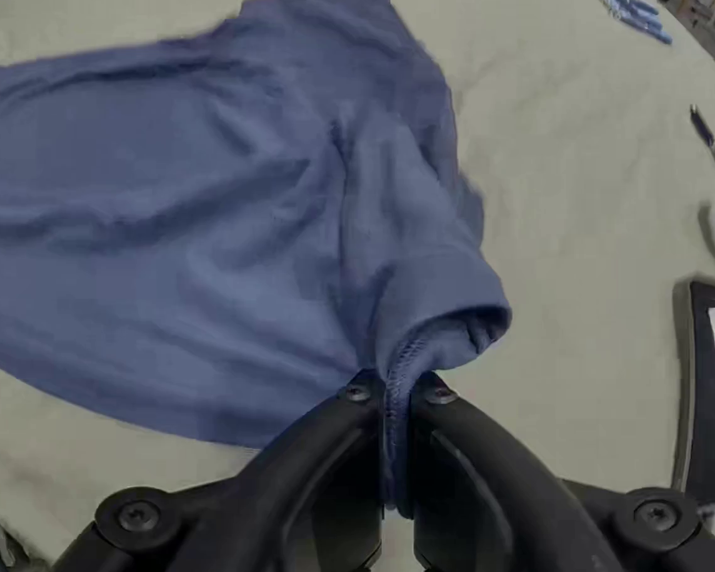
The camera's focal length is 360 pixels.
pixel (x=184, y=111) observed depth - 20.6 centimetres
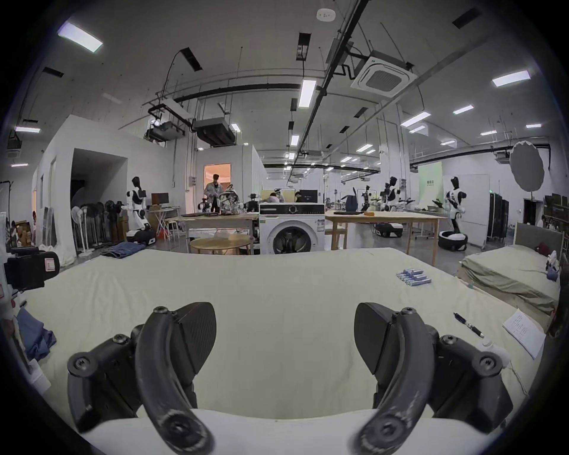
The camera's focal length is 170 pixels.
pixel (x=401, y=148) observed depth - 516.0 centimetres
